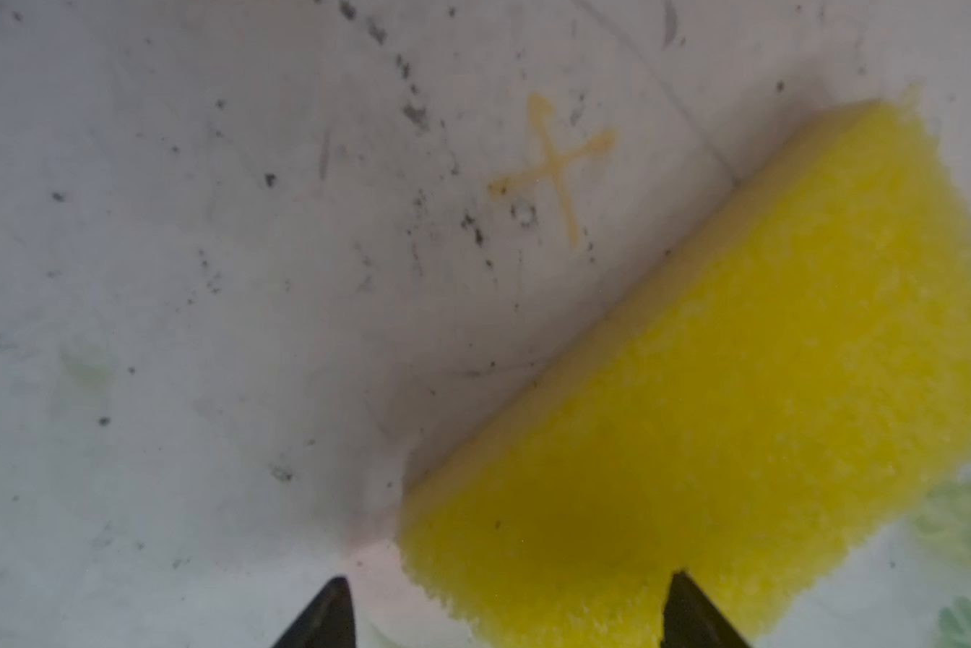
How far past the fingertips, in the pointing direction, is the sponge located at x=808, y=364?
~0.5 inches.
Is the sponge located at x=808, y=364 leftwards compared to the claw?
No.
